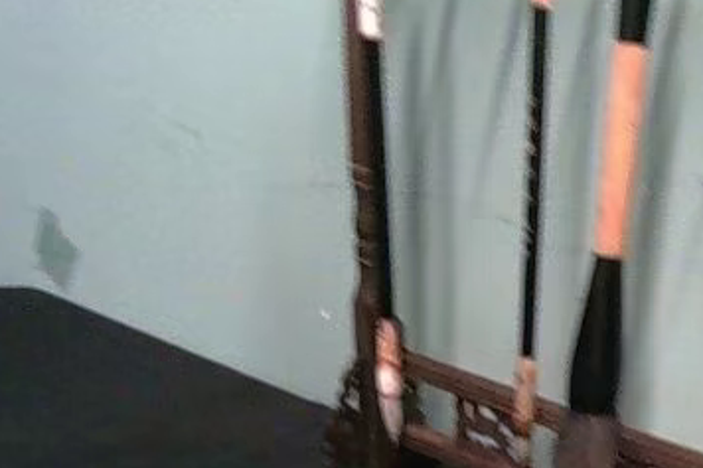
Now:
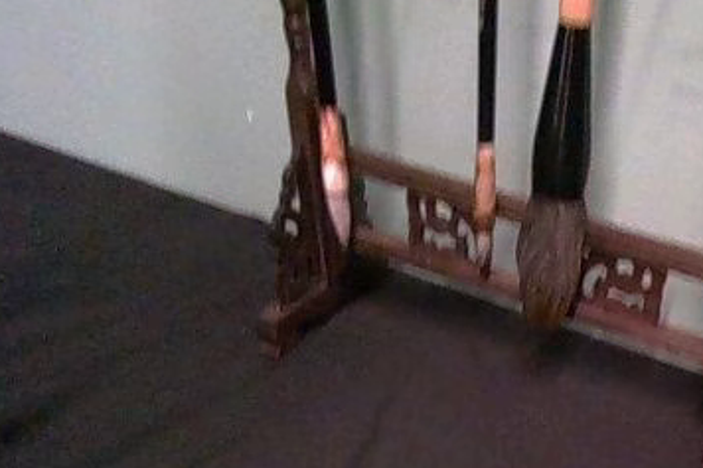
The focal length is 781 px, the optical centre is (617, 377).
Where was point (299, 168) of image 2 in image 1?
[357, 370]
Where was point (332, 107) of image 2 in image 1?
[389, 320]
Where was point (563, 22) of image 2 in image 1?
[598, 254]
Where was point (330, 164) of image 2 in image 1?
[385, 369]
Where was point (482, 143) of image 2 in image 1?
[524, 356]
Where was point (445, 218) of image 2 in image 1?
[489, 421]
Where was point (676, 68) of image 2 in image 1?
out of view
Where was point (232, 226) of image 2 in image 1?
[298, 414]
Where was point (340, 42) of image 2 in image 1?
[407, 255]
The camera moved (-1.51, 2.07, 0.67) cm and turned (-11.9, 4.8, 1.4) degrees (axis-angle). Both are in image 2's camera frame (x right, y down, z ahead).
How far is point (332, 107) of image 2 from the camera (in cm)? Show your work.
In image 1: (389, 320)
Lens distortion: small
With the camera's turn undone = (389, 320) rotated by (11.9, -4.8, -1.4) degrees = (302, 155)
Disparity in y = 155 - 107 = 48 px
Pixels from centre = 155 - 377 = -222 px
Depth = (focal length * move down - pixels from centre * move ahead) / disparity = (781 * 2.07 - (-222) * 0.67) / 48 = (1616.67 - (-148.74)) / 48 = 1765.41 / 48 = 36.8 cm
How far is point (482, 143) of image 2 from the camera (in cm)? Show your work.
In image 1: (524, 356)
Lens distortion: small
With the camera's turn undone = (524, 356) rotated by (11.9, -4.8, -1.4) degrees = (450, 192)
Disparity in y = 192 - 143 = 49 px
Pixels from centre = 192 - 377 = -185 px
Depth = (focal length * move down - pixels from centre * move ahead) / disparity = (781 * 2.07 - (-185) * 0.67) / 49 = (1616.67 - (-123.95)) / 49 = 1740.62 / 49 = 35.5 cm
